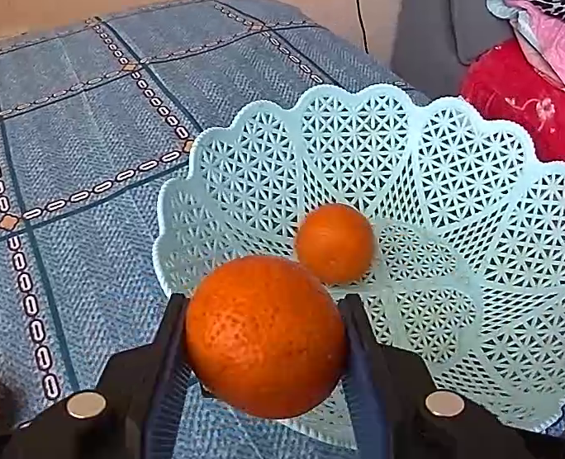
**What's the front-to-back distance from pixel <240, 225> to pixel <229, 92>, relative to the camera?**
0.106 meters

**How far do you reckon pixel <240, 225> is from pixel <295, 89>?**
0.164 meters

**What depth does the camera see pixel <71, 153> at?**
0.320 meters

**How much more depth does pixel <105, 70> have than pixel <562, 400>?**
0.235 meters

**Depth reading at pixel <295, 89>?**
0.381 meters

